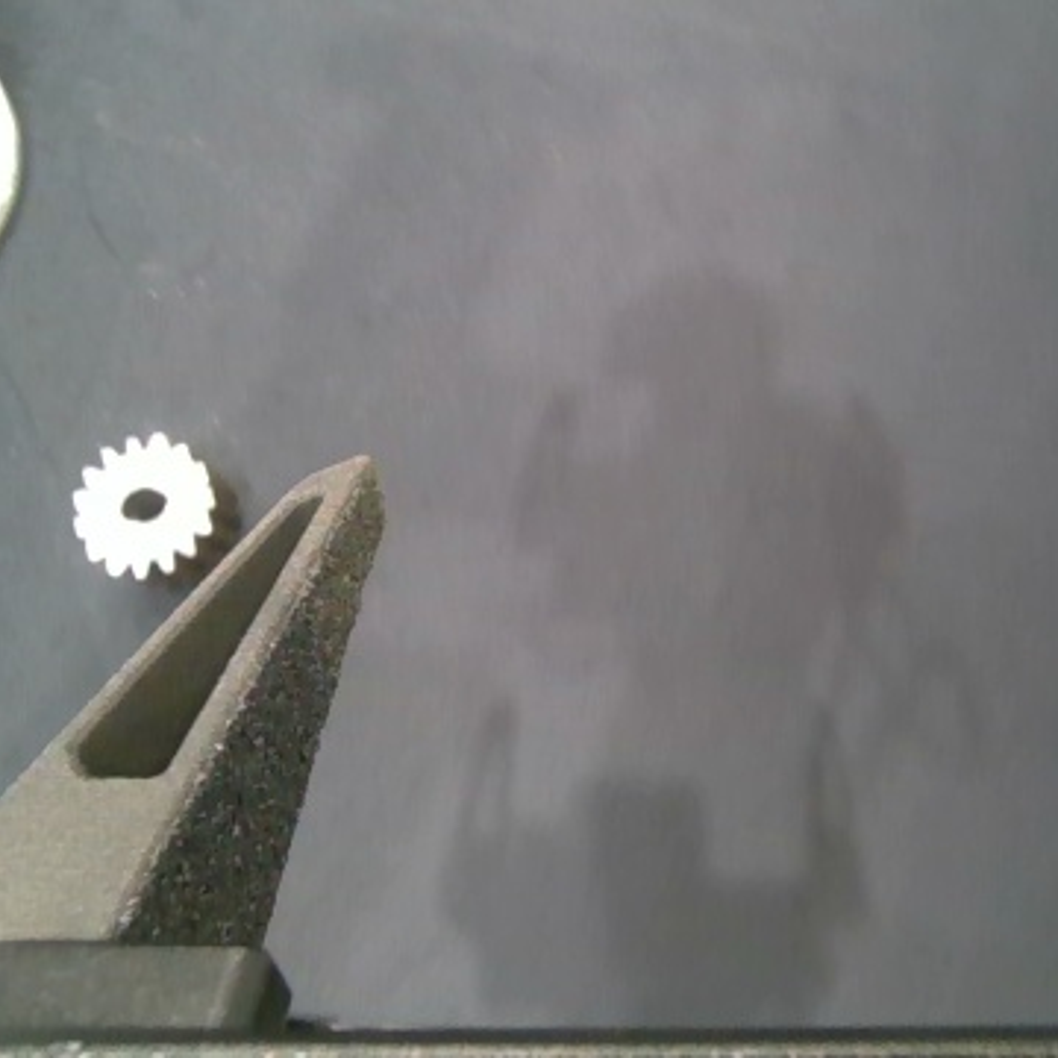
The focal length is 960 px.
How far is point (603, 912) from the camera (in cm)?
29.6
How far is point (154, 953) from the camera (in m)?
0.061
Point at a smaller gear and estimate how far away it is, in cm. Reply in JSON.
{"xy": [154, 524], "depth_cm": 28.9}
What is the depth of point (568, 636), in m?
0.315
